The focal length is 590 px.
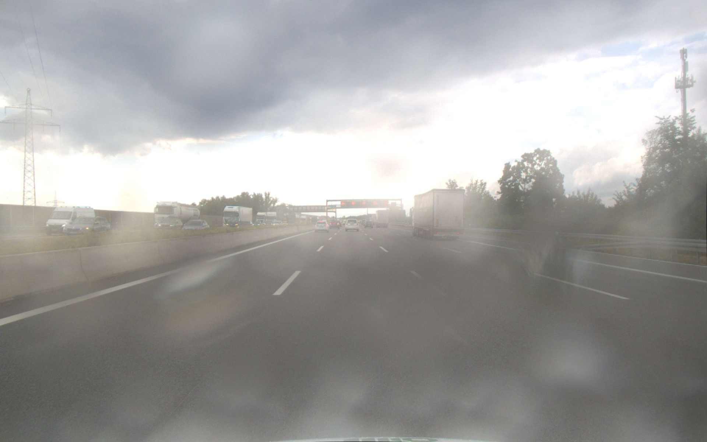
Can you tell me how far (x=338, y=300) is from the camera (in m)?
11.3

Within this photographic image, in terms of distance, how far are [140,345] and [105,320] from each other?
2.19 m

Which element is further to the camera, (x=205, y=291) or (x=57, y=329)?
(x=205, y=291)

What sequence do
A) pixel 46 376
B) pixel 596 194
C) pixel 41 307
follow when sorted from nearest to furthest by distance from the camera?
pixel 46 376 < pixel 41 307 < pixel 596 194

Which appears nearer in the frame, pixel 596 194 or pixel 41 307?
pixel 41 307

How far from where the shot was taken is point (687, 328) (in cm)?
854

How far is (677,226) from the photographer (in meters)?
34.2

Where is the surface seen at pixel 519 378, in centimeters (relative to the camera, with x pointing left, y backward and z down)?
(-158, -588, 152)

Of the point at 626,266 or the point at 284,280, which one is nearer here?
the point at 284,280

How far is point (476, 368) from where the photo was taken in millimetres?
6210

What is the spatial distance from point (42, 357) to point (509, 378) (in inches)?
202

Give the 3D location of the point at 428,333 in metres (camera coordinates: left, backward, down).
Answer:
(-0.94, -8.10, 1.51)

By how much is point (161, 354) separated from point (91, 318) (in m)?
3.20

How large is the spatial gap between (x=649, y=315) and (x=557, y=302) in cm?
187

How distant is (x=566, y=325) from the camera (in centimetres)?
872

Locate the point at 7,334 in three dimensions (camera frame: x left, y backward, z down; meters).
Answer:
(4.76, -8.05, 1.51)

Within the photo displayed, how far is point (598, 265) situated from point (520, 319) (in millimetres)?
13307

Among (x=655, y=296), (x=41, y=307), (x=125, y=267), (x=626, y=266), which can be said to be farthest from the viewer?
(x=626, y=266)

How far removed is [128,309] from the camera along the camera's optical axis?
407 inches

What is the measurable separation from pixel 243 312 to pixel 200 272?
8044mm

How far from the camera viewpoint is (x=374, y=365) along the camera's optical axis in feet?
20.4

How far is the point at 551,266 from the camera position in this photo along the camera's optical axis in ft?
66.9

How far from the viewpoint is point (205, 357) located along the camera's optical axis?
6.58 metres
